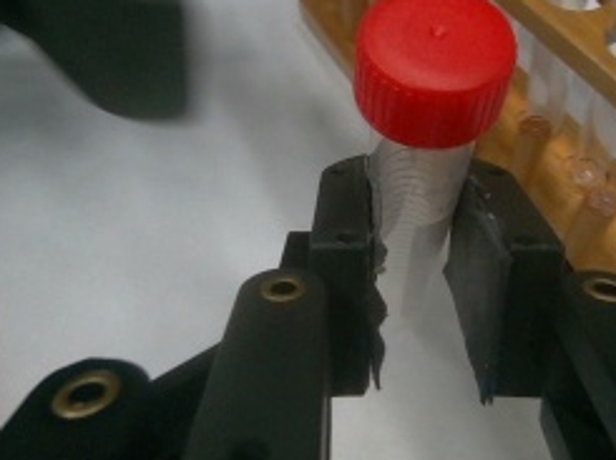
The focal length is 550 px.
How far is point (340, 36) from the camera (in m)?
0.274
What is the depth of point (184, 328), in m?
0.211
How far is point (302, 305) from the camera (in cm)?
6.6
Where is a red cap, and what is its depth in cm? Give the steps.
Position in the image: (436, 38)
Edges: (355, 66), (514, 66)
Apparent size = 514 − 355 = 159 px
Actual size ≈ 1.6 cm
Distance = focal length × actual size / apparent size = 550 × 1.6 / 159 = 5.5 cm
